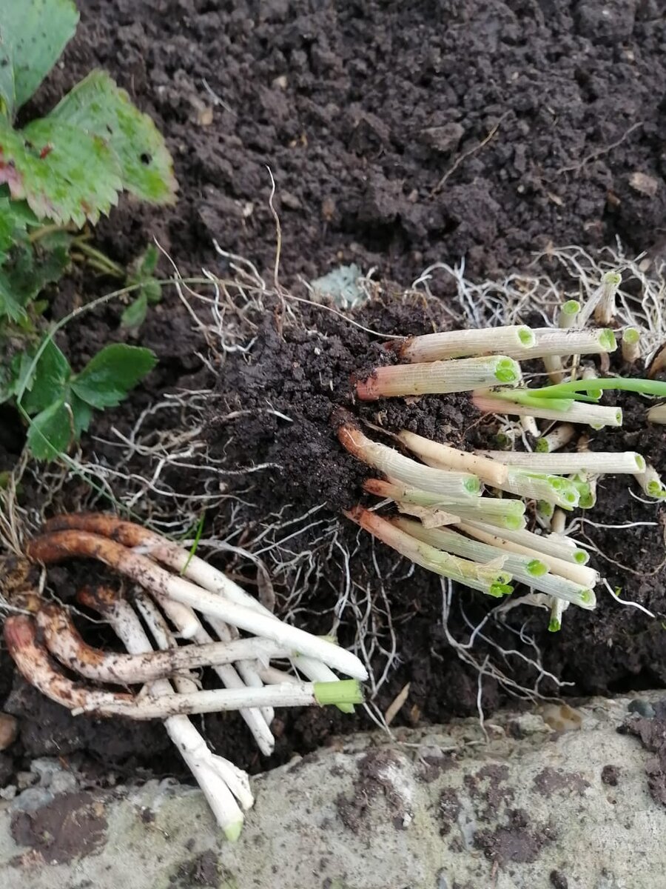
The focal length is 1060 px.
1. is the green leaf at (121, 134) behind the plant stem at (438, 377) depth-wise
Yes
2. Which is farther away in this picture, the pale onion shaft at (189, 595) or pixel (451, 30)?
pixel (451, 30)
3. For this image, is the camera closer to pixel (322, 39) or not, when compared with pixel (84, 198)?
No
4. 1 metre — is pixel (172, 366) closer than that to the camera?
Yes
